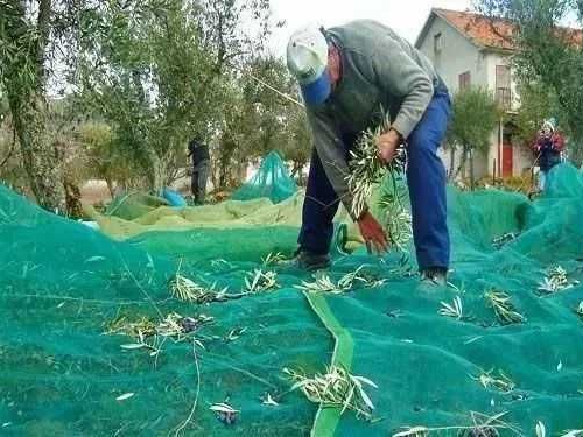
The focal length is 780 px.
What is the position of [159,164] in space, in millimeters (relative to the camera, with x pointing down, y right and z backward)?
(-989, -2440, -14363)

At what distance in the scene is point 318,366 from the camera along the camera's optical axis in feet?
8.13

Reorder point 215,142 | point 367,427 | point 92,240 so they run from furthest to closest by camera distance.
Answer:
point 215,142 → point 92,240 → point 367,427

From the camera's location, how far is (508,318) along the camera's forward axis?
323cm

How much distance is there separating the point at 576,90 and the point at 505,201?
38.4 ft

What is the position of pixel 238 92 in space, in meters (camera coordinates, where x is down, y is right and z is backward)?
(-2.94, -1.24, -18.21)

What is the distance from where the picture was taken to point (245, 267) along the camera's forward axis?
4.14m

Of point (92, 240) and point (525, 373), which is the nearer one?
point (525, 373)

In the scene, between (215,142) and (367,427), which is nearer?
(367,427)

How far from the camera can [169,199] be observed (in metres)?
10.5

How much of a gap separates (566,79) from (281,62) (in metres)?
7.41

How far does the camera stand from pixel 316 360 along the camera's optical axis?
251cm

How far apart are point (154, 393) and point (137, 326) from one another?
1.70 feet

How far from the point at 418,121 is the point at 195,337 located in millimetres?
1660

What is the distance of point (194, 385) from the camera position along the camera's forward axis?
7.80 ft

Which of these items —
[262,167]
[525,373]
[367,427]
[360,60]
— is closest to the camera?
[367,427]

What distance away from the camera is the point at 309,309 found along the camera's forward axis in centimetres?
292

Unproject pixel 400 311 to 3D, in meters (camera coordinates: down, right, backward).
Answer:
(0.37, 0.43, -3.13)

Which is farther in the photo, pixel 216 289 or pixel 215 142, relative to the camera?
pixel 215 142

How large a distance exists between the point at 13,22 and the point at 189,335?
5.35 metres

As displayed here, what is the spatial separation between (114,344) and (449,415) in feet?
3.67

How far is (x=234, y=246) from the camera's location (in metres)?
4.63

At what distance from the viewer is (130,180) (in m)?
26.2
